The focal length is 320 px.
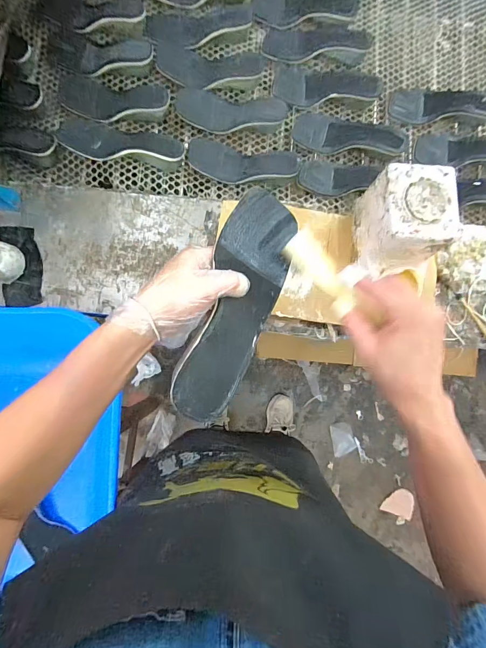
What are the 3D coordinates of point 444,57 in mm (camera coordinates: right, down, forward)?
(444, -586, 715)

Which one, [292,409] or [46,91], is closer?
[46,91]

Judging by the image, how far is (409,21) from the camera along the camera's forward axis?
0.72 metres

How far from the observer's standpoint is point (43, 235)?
0.61m

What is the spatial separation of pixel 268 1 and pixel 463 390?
4.765 ft

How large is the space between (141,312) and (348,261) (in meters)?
0.41

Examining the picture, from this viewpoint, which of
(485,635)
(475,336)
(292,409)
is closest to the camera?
(485,635)

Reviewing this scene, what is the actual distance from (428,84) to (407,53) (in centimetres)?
8.4

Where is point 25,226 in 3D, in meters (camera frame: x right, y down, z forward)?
(-0.413, -0.185, 0.615)

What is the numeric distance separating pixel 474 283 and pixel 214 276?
0.60m

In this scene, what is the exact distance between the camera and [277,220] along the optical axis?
32.4 cm

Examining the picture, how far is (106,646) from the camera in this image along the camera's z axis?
0.495 ft

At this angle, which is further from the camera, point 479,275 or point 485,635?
point 479,275

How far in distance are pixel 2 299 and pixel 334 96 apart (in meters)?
0.78

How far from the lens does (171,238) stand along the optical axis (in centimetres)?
62.0

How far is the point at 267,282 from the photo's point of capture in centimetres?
32.7

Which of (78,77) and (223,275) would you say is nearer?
(223,275)

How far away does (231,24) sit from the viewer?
68.1cm

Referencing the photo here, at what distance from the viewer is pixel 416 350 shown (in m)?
0.26

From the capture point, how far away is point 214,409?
273 millimetres

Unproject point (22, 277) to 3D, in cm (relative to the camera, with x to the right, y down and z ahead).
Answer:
(-40.9, -8.6, 60.1)

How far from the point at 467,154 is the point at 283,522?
790 millimetres

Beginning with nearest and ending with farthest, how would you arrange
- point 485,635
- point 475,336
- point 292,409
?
point 485,635 → point 475,336 → point 292,409
